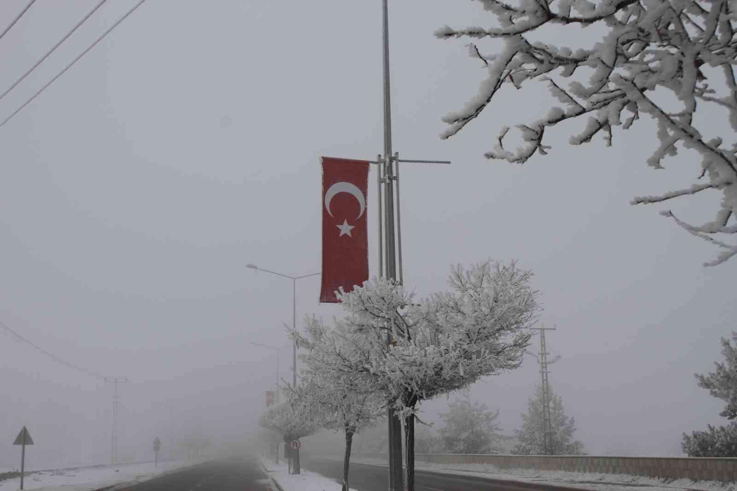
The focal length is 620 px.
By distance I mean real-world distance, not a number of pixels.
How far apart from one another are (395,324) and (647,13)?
26.6 feet

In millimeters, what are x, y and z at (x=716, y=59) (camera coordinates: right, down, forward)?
(1317, -706, 2352)

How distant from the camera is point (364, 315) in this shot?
10.0m

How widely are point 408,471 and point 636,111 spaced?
8096 mm

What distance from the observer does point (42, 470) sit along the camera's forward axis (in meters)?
52.9

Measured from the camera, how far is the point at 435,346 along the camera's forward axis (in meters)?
9.87

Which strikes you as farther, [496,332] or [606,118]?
[496,332]

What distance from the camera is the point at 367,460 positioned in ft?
249

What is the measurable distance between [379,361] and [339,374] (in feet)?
2.65

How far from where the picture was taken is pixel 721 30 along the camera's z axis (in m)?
2.49

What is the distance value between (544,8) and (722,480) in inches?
868

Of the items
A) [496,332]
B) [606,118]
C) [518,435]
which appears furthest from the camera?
[518,435]

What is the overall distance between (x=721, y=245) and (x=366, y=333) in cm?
784

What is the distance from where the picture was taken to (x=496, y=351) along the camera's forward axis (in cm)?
1001

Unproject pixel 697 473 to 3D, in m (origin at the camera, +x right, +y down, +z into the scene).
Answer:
(11.27, 7.80, 21.25)

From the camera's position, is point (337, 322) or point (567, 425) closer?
point (337, 322)

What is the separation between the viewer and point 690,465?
21.6m

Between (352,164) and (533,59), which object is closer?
(533,59)

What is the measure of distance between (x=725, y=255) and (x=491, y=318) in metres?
6.82

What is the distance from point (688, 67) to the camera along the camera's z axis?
7.85 feet

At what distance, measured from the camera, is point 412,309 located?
9820 mm

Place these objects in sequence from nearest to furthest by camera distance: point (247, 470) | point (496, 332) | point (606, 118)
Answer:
point (606, 118), point (496, 332), point (247, 470)

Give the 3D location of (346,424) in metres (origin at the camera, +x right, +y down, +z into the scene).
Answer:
(-0.70, 5.59, 19.33)
